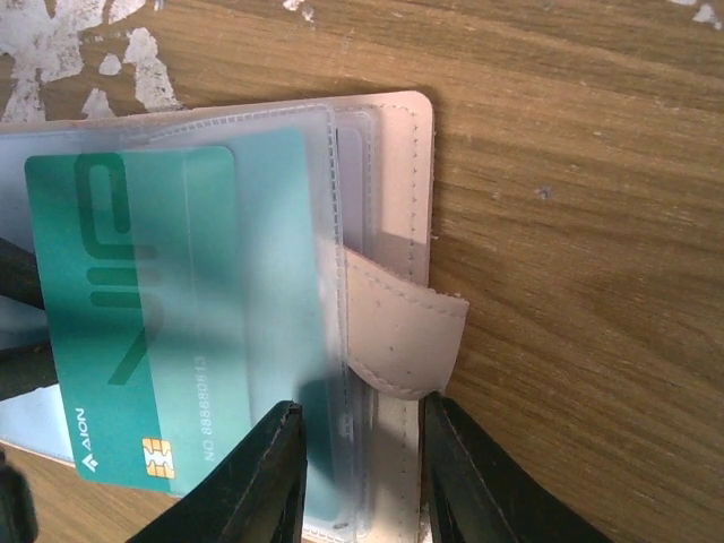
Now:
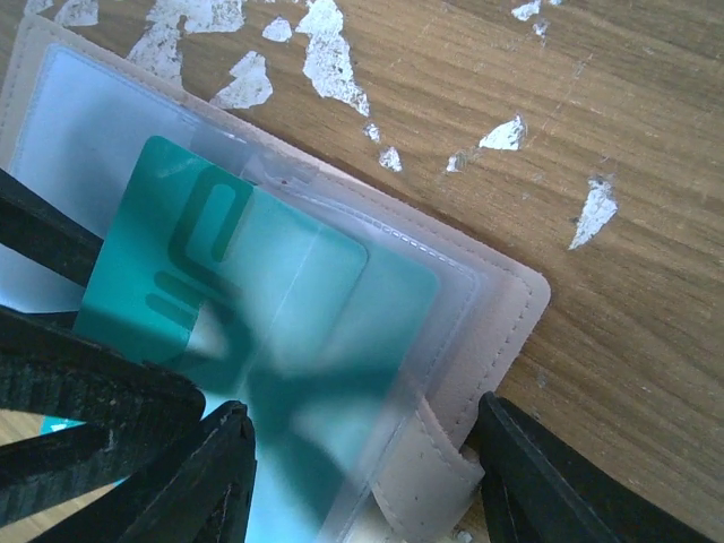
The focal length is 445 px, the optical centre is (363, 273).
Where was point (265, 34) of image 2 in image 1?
[101, 71]
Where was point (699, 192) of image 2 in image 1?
[464, 135]
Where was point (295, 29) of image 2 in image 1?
[123, 61]
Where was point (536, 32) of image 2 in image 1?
[306, 18]
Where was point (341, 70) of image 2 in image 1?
[163, 90]
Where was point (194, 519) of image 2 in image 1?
on the gripper
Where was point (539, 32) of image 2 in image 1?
[308, 18]
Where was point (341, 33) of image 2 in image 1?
[157, 56]
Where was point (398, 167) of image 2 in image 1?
hidden
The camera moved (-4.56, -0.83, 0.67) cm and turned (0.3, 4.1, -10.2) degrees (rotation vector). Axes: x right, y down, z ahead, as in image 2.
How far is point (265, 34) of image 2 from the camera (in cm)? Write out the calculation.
Match in image 1: (101, 71)
Lens distortion: small
Without the rotation = (101, 71) rotated by (-0.3, -4.1, 10.2) degrees = (99, 17)
Disparity in x = 99 - 265 = -166 px
Pixels from centre = 99 - 363 = -264 px
Depth = (focal length × move right - pixels from centre × move ahead) / disparity = (445 × (-4.56) - (-264) × 0.67) / (-166) = (-2029.2 - (-176.88)) / (-166) = -1852.32 / (-166) = 11.2 cm
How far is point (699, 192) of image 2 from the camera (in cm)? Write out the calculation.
Match in image 1: (464, 135)
Lens distortion: small
Without the rotation = (464, 135) rotated by (-0.3, -4.1, 10.2) degrees = (453, 157)
Disparity in x = 453 - 699 = -246 px
Pixels from centre = 453 - 363 = 90 px
Depth = (focal length × move right - pixels from centre × move ahead) / disparity = (445 × (-4.56) - 90 × 0.67) / (-246) = (-2029.2 - 60.3) / (-246) = -2089.5 / (-246) = 8.5 cm
